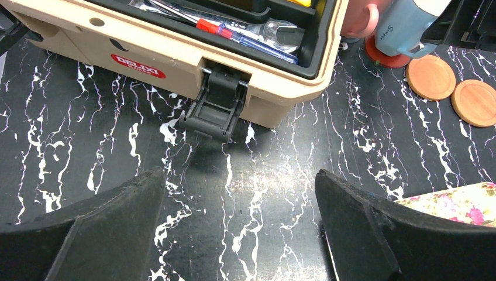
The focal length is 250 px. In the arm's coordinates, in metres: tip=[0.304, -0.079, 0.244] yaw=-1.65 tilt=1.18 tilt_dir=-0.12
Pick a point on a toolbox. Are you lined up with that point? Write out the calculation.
Toolbox: at (241, 84)
Spot straight below the gripper: (226, 201)
Error right in the picture: about 0.007 m
Error up in the picture: about 0.100 m
Picture right, in the arm's axes = (cos(yaw), sin(yaw)) = (cos(-1.65), sin(-1.65)) = (-0.079, -0.997)
Picture up, in the arm's axes = (-sin(yaw), cos(yaw)) = (0.997, -0.079)
Move = error right * picture right + error up * picture up = 0.007 * (-0.079, -0.997) + 0.100 * (0.997, -0.079) = (0.099, -0.015) m
Goal = tip + move = (0.304, -0.079) + (0.099, -0.015) = (0.403, -0.094) m
Distance to move = sqrt(0.099^2 + (-0.015)^2) = 0.100 m
Lined up (within 0.02 m)? 0.100 >= 0.02, so no
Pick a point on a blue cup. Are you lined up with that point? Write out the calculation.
Blue cup: at (410, 14)
Spot straight below the gripper: (226, 201)
Error right in the picture: about 0.258 m
Error up in the picture: about 0.257 m
Picture right, in the arm's axes = (cos(yaw), sin(yaw)) = (cos(-1.65), sin(-1.65)) = (-0.079, -0.997)
Picture up, in the arm's axes = (-sin(yaw), cos(yaw)) = (0.997, -0.079)
Move = error right * picture right + error up * picture up = 0.258 * (-0.079, -0.997) + 0.257 * (0.997, -0.079) = (0.236, -0.278) m
Goal = tip + move = (0.304, -0.079) + (0.236, -0.278) = (0.540, -0.357) m
Distance to move = sqrt(0.236^2 + (-0.278)^2) = 0.365 m
Lined up (within 0.02 m)? 0.365 >= 0.02, so no
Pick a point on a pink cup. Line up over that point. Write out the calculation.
Pink cup: at (355, 17)
Spot straight below the gripper: (226, 201)
Error right in the picture: about 0.196 m
Error up in the picture: about 0.277 m
Picture right, in the arm's axes = (cos(yaw), sin(yaw)) = (cos(-1.65), sin(-1.65)) = (-0.079, -0.997)
Picture up, in the arm's axes = (-sin(yaw), cos(yaw)) = (0.997, -0.079)
Move = error right * picture right + error up * picture up = 0.196 * (-0.079, -0.997) + 0.277 * (0.997, -0.079) = (0.261, -0.217) m
Goal = tip + move = (0.304, -0.079) + (0.261, -0.217) = (0.565, -0.296) m
Distance to move = sqrt(0.261^2 + (-0.217)^2) = 0.339 m
Lined up before the move (within 0.02 m)? 0.339 >= 0.02, so no
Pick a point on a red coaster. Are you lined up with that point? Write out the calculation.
Red coaster: at (396, 61)
Spot straight below the gripper: (226, 201)
Error right in the picture: about 0.302 m
Error up in the picture: about 0.247 m
Picture right, in the arm's axes = (cos(yaw), sin(yaw)) = (cos(-1.65), sin(-1.65)) = (-0.079, -0.997)
Picture up, in the arm's axes = (-sin(yaw), cos(yaw)) = (0.997, -0.079)
Move = error right * picture right + error up * picture up = 0.302 * (-0.079, -0.997) + 0.247 * (0.997, -0.079) = (0.222, -0.321) m
Goal = tip + move = (0.304, -0.079) + (0.222, -0.321) = (0.526, -0.400) m
Distance to move = sqrt(0.222^2 + (-0.321)^2) = 0.390 m
Lined up (within 0.02 m)? 0.390 >= 0.02, so no
